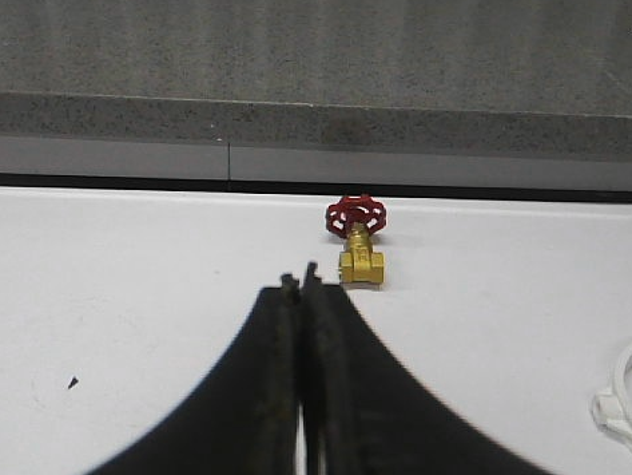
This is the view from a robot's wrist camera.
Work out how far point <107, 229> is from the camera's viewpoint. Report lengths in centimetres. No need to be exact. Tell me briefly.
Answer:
Looking through the camera, point <107, 229> is about 57 centimetres away.
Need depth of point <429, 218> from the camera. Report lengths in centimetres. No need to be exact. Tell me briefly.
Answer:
Seen from the camera, point <429, 218> lies at a depth of 61 centimetres.
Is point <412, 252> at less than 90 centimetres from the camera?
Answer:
yes
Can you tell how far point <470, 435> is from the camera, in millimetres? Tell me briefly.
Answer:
The estimated depth of point <470, 435> from the camera is 75 millimetres.
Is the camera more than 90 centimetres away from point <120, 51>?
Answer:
no
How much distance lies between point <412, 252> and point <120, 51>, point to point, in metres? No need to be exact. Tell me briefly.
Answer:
The segment joining point <412, 252> and point <120, 51> has a length of 0.35 metres.
